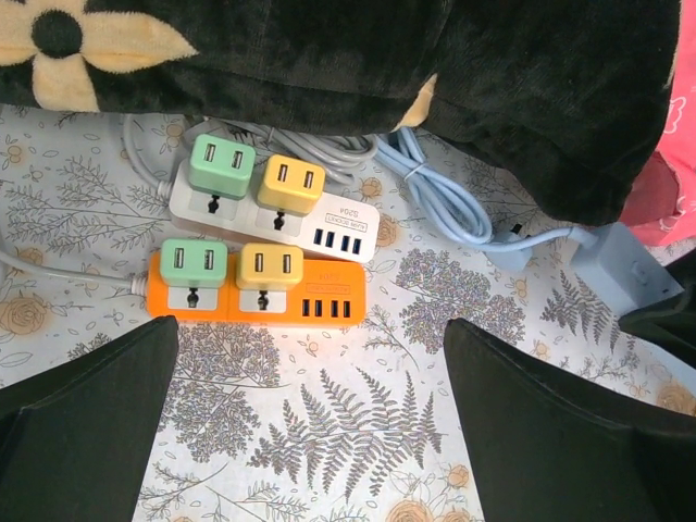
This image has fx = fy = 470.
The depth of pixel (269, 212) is 348 millimeters.
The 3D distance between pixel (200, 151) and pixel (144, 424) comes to 215 millimeters.
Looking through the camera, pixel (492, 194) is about 449 millimeters away.
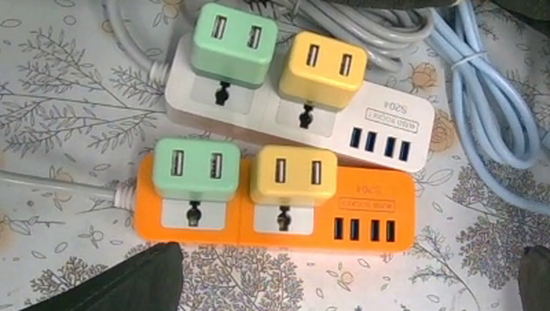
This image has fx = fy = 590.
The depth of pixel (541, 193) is 390 millimeters.
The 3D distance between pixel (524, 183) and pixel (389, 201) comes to 115 millimeters.
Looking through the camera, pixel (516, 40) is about 411 millimeters away.
